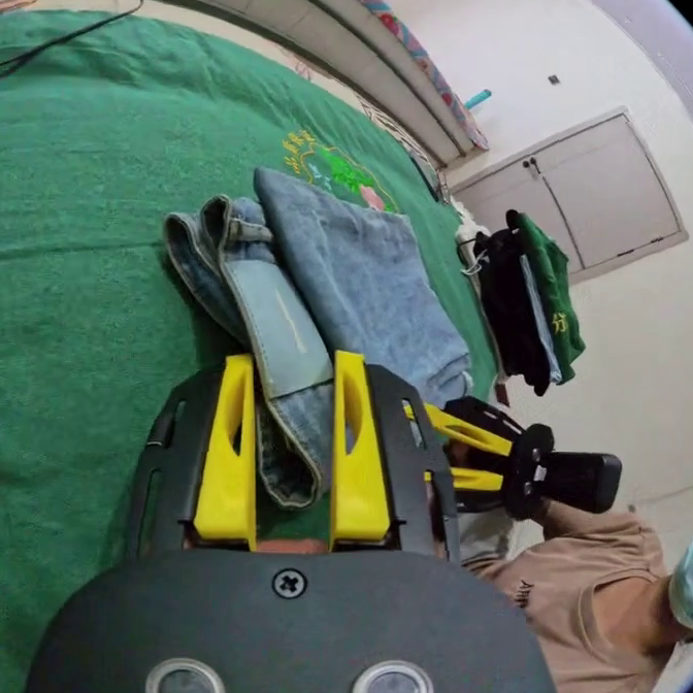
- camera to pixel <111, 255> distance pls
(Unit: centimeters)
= 13.7
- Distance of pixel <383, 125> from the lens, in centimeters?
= 80.1
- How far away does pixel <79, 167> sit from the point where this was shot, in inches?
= 5.0
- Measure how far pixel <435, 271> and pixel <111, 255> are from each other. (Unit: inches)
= 23.8
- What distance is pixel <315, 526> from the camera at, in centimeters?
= 19.4
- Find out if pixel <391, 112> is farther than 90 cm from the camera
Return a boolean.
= true
